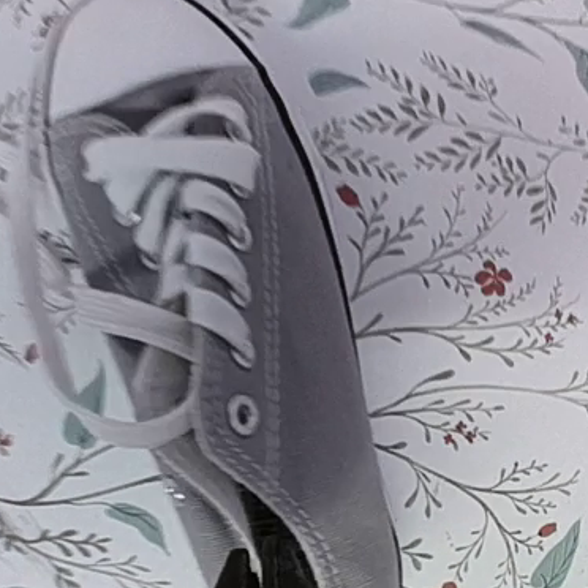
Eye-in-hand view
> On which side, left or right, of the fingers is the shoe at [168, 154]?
left
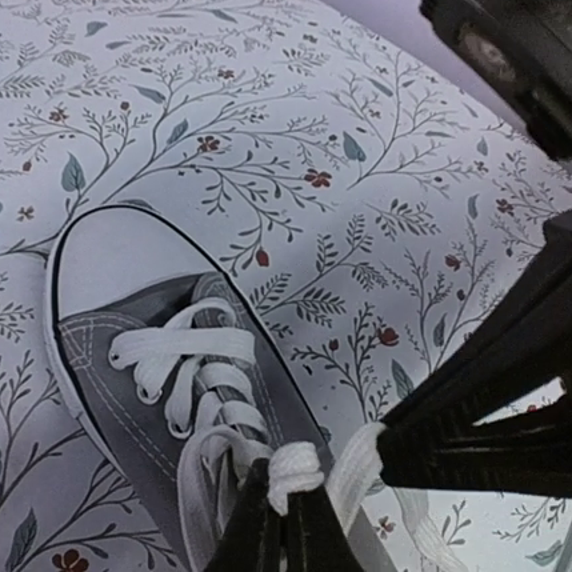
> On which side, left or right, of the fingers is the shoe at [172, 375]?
left
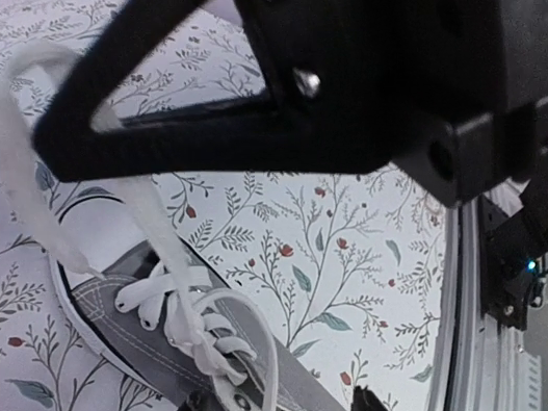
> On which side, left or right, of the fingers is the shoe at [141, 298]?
left
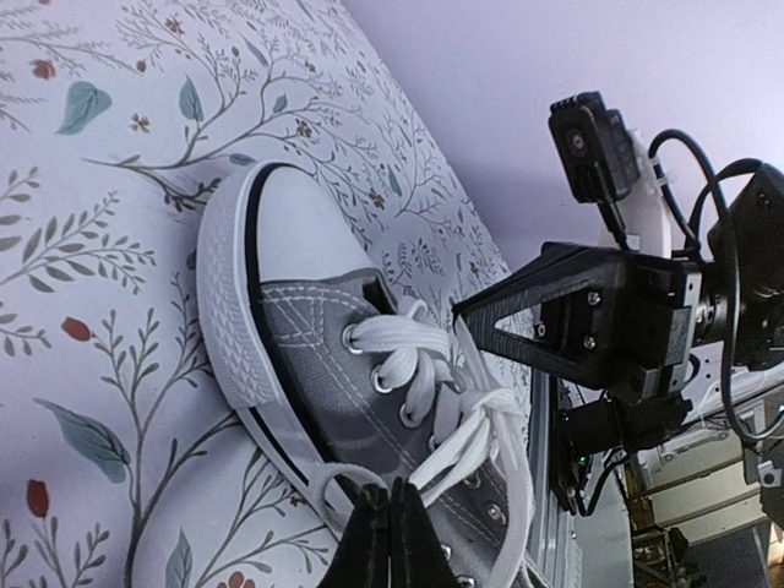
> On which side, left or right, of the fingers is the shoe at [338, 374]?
left
